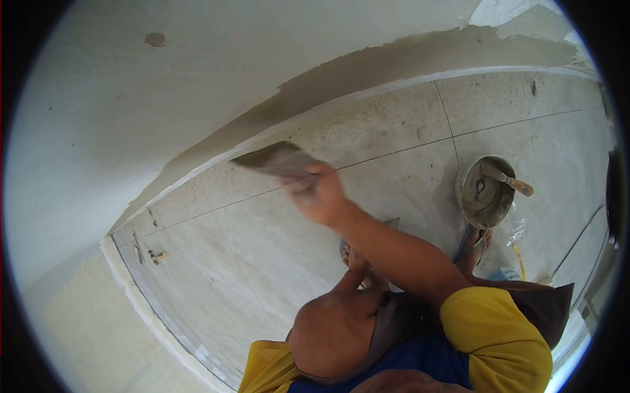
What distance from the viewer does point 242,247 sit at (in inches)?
27.38

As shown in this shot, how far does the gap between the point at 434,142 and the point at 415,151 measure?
0.057 metres

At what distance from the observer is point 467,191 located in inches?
16.63

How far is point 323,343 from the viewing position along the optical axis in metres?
0.181

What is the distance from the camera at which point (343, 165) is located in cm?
50.6

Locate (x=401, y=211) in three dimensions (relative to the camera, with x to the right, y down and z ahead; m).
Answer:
(0.228, 0.036, 0.496)

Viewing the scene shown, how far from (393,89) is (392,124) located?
0.090 m

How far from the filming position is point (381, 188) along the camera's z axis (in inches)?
19.58

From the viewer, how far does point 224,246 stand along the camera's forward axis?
2.373ft

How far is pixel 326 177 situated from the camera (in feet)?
1.114

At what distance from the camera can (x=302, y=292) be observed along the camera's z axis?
26.29 inches

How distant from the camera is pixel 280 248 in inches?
25.09

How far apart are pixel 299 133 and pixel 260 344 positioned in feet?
1.623

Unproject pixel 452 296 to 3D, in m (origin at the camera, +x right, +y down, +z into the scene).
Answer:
(0.193, 0.139, 0.208)

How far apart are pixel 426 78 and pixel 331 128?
10.61 inches

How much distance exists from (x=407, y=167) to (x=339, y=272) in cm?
37.0

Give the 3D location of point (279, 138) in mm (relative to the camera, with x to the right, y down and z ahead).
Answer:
(-97, -161, 530)

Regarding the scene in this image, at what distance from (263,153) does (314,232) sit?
1.010 ft
